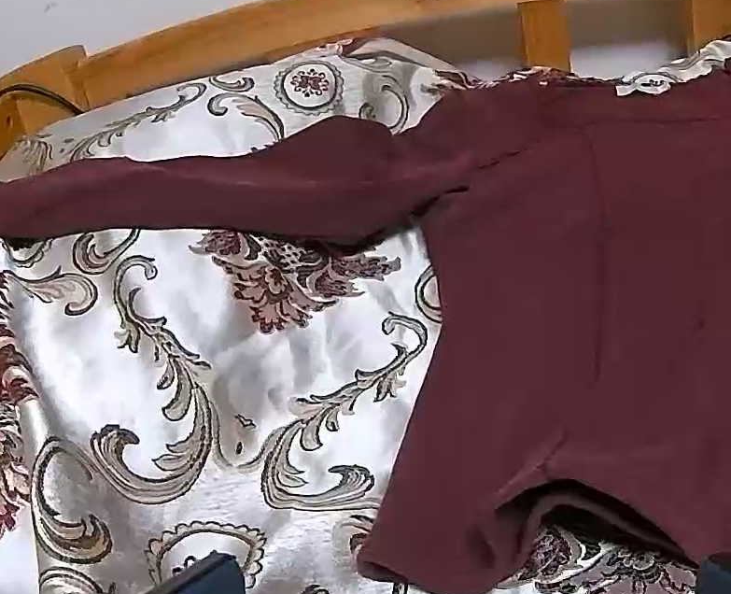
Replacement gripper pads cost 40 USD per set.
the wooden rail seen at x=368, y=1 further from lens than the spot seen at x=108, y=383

Yep.

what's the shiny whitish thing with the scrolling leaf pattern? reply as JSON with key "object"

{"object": "patterned fabric cover"}

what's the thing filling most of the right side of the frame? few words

a maroon long-sleeved garment

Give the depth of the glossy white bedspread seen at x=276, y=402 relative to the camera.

40.4 cm.

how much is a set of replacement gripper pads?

40 USD

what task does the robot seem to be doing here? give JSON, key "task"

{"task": "spreading out or folding a garment"}

